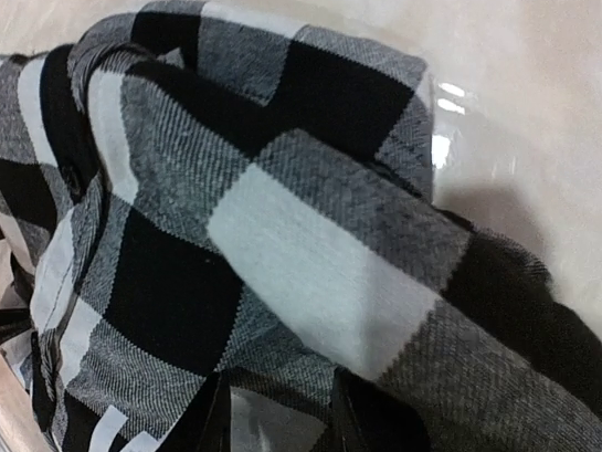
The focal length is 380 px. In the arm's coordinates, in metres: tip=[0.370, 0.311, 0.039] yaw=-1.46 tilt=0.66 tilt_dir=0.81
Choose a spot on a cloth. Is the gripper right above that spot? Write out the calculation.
Cloth: pixel (207, 170)
Where the gripper would land: (288, 382)
Error right in the image ≈ -0.007 m
Error up in the image ≈ 0.057 m
Image right, in the arm's axes = (cos(yaw), sin(yaw)) = (cos(-1.46), sin(-1.46)) = (0.111, -0.994)
Image up, in the arm's axes = (-sin(yaw), cos(yaw)) = (0.994, 0.111)
Move = error right · image right + error up · image up = -0.007 · (0.111, -0.994) + 0.057 · (0.994, 0.111) = (0.056, 0.013) m
Goal = tip + move = (0.370, 0.311) + (0.056, 0.013) = (0.426, 0.324) m
Distance to move = √(0.056² + 0.013²) = 0.057 m
Lined up (within 0.02 m)? 0.057 ≥ 0.02, so no
